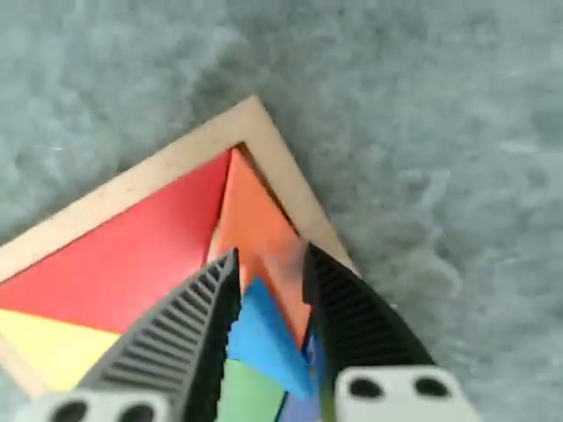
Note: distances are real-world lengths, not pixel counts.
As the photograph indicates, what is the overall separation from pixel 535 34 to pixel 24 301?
17.3cm

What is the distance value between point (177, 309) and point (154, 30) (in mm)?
77

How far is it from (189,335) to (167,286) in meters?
0.039

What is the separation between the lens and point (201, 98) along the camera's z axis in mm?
117

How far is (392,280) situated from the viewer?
13.7 cm

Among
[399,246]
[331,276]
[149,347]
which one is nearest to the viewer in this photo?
[149,347]

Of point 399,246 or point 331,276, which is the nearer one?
point 331,276

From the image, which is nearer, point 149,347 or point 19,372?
point 149,347

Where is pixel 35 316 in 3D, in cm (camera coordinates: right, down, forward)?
(-7.8, 3.3, 12.8)

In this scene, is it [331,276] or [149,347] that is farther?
[331,276]

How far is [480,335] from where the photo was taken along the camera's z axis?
14.5 centimetres

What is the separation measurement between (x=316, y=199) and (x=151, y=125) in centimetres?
5.5

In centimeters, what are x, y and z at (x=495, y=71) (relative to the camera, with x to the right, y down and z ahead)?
(6.3, -4.1, 11.5)

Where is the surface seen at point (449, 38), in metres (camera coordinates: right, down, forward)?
(0.048, -0.049, 0.113)

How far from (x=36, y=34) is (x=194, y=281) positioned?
8.3 centimetres

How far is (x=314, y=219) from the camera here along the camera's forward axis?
12.1 cm

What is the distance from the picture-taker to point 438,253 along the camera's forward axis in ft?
0.437

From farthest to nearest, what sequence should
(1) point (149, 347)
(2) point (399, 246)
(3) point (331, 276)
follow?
(2) point (399, 246), (3) point (331, 276), (1) point (149, 347)

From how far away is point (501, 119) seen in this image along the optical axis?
119 mm

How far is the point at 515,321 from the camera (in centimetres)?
14.3

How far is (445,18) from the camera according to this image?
0.111 metres

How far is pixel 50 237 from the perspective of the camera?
12.0 cm

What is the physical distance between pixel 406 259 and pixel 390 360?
5.7 cm
